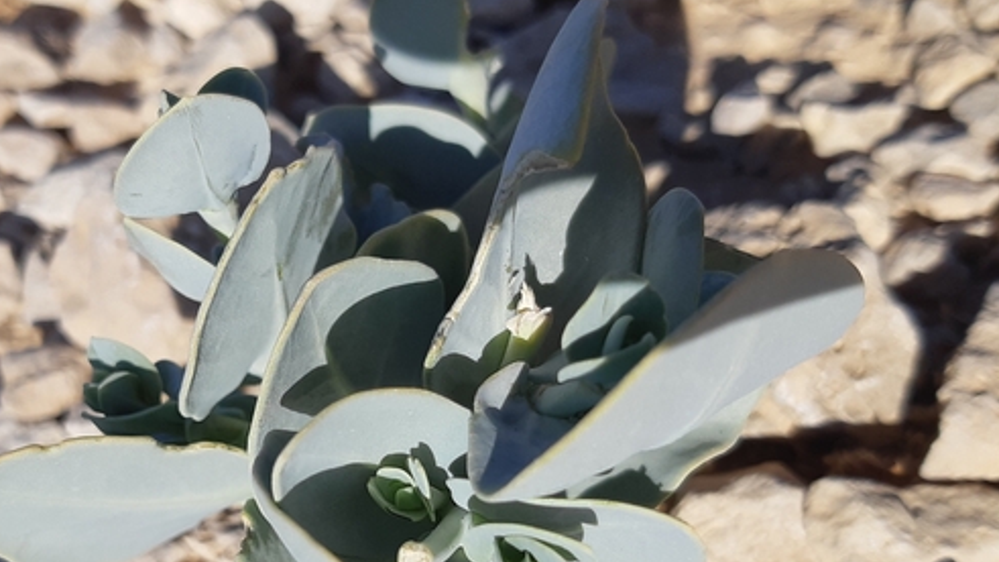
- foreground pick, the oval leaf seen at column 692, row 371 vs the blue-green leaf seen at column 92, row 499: The oval leaf.
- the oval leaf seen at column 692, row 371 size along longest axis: 5.4 centimetres.
